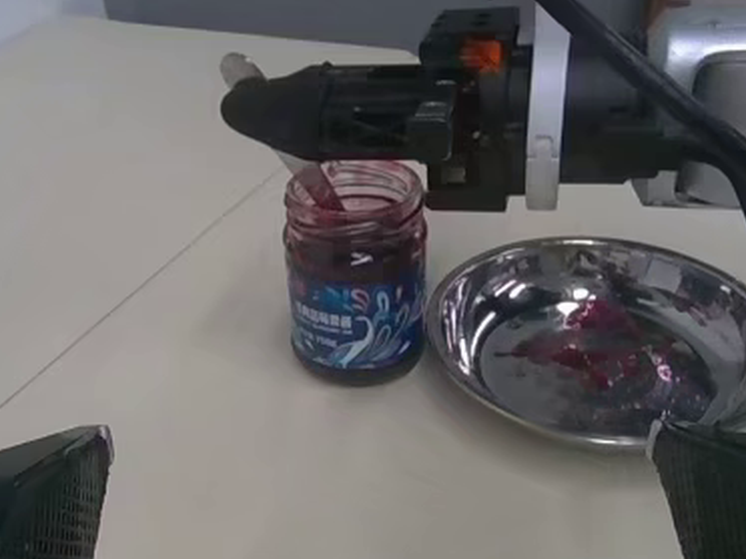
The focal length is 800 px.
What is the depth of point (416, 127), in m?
0.237
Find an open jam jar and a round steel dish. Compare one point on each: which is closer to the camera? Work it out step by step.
Open jam jar: at (357, 269), depth ≈ 28.9 cm
Round steel dish: at (618, 307), depth ≈ 34.3 cm
Comparison: 28.9 < 34.3
Closer to the camera: open jam jar
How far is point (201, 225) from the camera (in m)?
0.450
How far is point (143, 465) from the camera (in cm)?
30.3
